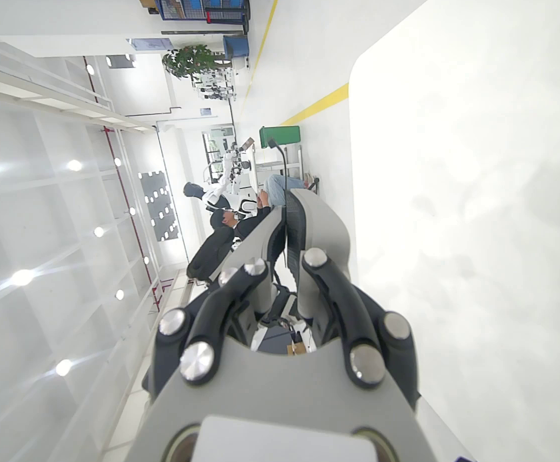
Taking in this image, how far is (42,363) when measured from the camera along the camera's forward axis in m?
4.879

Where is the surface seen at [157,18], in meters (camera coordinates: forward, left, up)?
(3.701, 2.279, 3.947)

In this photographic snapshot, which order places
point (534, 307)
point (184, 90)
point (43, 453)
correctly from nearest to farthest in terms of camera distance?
point (534, 307), point (43, 453), point (184, 90)

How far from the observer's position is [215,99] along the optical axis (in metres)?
6.447

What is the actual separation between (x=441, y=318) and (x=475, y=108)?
0.909 feet

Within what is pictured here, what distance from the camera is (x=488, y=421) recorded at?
0.988 ft

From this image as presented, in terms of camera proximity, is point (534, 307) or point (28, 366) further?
point (28, 366)

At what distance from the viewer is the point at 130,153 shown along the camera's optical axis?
6.646 metres

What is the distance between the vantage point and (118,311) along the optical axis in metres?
6.526

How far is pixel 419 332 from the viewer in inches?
15.09

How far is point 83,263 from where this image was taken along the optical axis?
5.686 meters

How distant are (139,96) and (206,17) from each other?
11.954 ft

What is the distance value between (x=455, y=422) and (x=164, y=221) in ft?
26.542

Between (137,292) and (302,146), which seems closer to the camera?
(302,146)

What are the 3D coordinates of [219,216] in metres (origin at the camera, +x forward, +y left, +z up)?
(2.301, 0.622, 0.168)

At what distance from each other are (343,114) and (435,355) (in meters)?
1.685

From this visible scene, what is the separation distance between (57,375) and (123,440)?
8.001 ft

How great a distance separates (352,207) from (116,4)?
5.447m

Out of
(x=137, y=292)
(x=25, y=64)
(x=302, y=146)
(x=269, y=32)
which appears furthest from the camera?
(x=137, y=292)

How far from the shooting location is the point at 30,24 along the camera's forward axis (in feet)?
11.110

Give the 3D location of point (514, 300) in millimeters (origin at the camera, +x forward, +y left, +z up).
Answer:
(235, -240, -69)

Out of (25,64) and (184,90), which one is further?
(184,90)

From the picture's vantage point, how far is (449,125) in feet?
0.813
